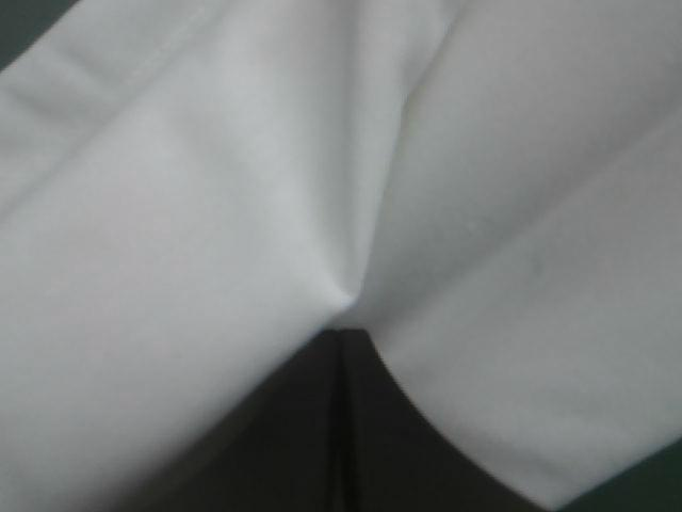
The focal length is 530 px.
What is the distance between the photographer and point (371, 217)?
0.124 m

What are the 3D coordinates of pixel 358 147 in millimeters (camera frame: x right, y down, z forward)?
(5, -19, 122)

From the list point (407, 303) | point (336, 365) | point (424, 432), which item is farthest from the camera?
point (407, 303)

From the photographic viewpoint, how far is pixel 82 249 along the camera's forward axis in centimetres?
10.9

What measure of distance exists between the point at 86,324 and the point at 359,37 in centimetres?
8.6

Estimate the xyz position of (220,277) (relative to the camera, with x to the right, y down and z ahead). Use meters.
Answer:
(-0.026, 0.011, 0.116)

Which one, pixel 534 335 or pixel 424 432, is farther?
pixel 534 335

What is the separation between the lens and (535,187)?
135 millimetres

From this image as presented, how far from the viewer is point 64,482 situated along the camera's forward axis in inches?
4.28

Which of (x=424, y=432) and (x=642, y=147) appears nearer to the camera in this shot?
(x=424, y=432)

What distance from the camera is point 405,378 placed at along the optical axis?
12.8cm

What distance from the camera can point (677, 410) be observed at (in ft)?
0.449

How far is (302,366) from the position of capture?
9.7cm

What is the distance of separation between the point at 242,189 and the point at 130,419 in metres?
0.054

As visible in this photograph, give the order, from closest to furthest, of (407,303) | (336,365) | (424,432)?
(424,432)
(336,365)
(407,303)

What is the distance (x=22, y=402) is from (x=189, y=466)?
37mm

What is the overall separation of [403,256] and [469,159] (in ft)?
0.095

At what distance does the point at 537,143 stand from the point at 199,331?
3.67 inches

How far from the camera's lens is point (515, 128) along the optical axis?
0.432 ft

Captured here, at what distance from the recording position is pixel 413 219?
12.7cm

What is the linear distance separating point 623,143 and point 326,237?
0.083 meters

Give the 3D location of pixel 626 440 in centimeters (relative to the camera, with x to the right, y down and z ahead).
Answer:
(7.4, 5.4, 13.6)

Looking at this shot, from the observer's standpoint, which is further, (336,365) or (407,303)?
(407,303)
